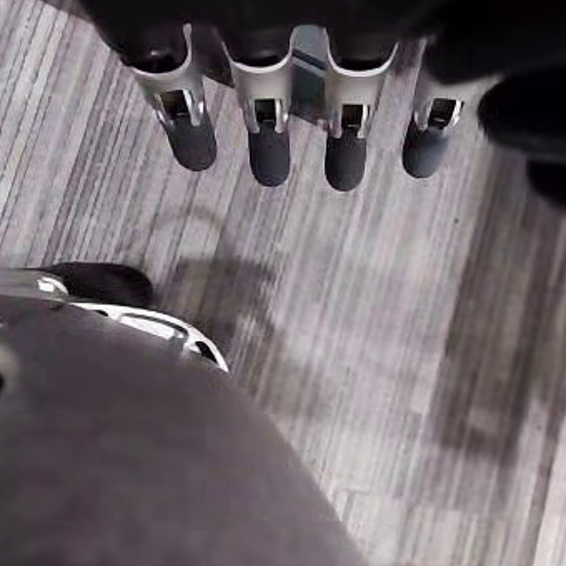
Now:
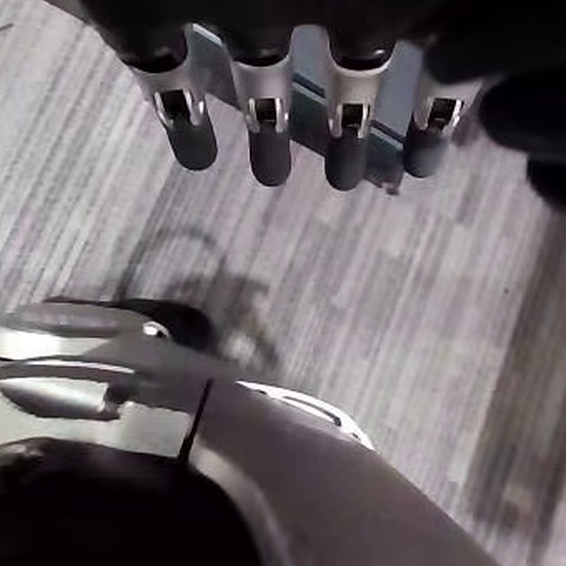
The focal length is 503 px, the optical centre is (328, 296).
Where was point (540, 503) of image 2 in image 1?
[505, 425]
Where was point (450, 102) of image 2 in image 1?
on the gripper
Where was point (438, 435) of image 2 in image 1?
[399, 370]
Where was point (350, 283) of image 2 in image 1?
[293, 227]
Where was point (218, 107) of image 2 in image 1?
hidden
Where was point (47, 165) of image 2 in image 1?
out of view
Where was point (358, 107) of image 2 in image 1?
on the gripper
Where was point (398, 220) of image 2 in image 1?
hidden
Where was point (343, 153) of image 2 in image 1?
on the gripper
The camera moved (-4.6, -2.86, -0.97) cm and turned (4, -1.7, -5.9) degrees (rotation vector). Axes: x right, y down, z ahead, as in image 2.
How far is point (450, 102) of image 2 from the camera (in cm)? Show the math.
Match in image 1: it moves with the camera, so can't triangulate
Depth ≈ 12.7 cm
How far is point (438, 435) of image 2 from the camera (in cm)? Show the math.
Match in image 1: (399, 370)
Lens distortion: small
Corrected for the turn = (399, 370) rotated by (-4, 1.7, 5.9) degrees = (405, 415)
Shift in x = 405 - 438 = -33 px
Pixels from centre = 405 - 328 = 77 px
Depth = (focal length · move right - pixels from centre · move ahead) / shift = (503 · (-4.6) - 77 · (-0.97)) / (-33) = (-2313.8 - (-74.69)) / (-33) = -2239.11 / (-33) = 67.9 cm
